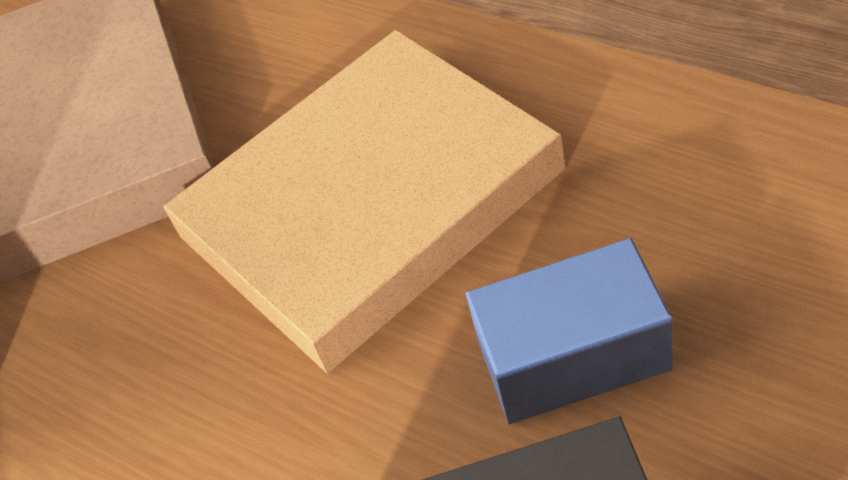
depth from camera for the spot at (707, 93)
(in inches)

25.5 inches.

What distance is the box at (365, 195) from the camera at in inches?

Close to 23.9 inches.

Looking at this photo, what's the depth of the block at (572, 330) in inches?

Close to 20.2 inches.

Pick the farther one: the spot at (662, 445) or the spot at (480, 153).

I'd go with the spot at (480, 153).

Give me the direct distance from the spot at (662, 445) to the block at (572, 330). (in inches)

2.7 inches

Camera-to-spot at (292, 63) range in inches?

About 28.5 inches from the camera.

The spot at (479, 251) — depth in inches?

24.0 inches or so.

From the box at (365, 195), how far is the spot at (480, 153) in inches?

~2.5 inches

